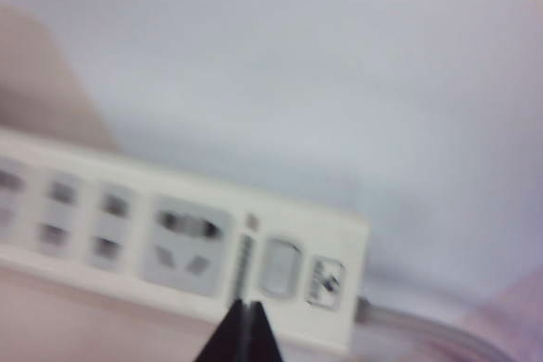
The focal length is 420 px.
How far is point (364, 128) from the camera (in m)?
0.207
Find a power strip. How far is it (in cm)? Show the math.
Position in the image: (109, 225)
Opposite edges: (149, 305), (181, 174)
Size in pixels = √((181 − 149)² + (305 − 174)²) = 135 px
Actual size ≈ 5.4 cm
Depth = focal length × actual size ÷ size in pixels = 420 × 5.4 ÷ 135 = 16.8 cm
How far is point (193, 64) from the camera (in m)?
0.211
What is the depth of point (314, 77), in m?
0.209
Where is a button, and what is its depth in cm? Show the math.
Position in the image: (282, 254)
Opposite edges: (275, 295), (285, 241)
Size in pixels = √((285 − 275)² + (295 − 241)²) = 55 px
Actual size ≈ 2.2 cm
Depth = focal length × actual size ÷ size in pixels = 420 × 2.2 ÷ 55 = 16.8 cm
